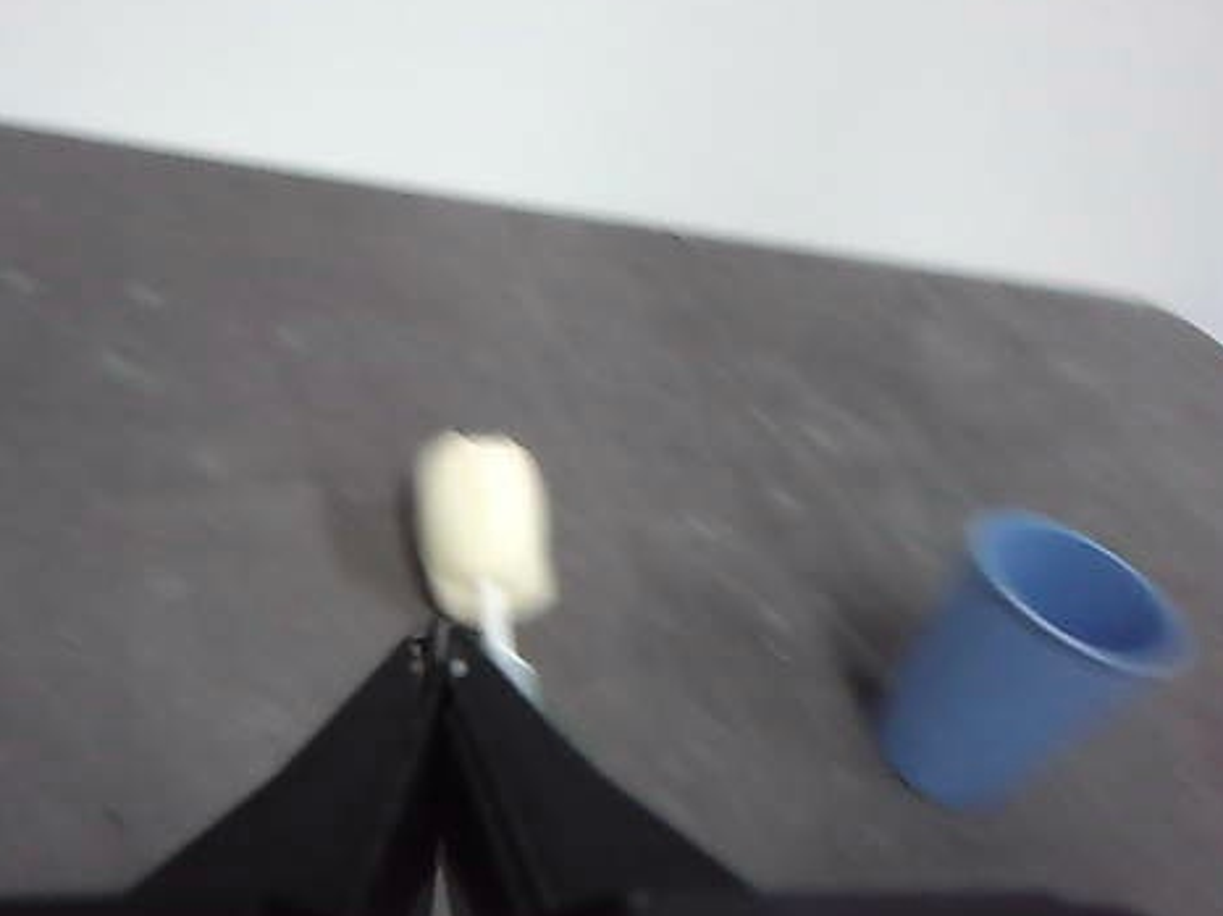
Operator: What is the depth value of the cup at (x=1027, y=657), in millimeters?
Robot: Looks like 434 mm.
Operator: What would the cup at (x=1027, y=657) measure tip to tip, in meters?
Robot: Roughly 0.12 m.
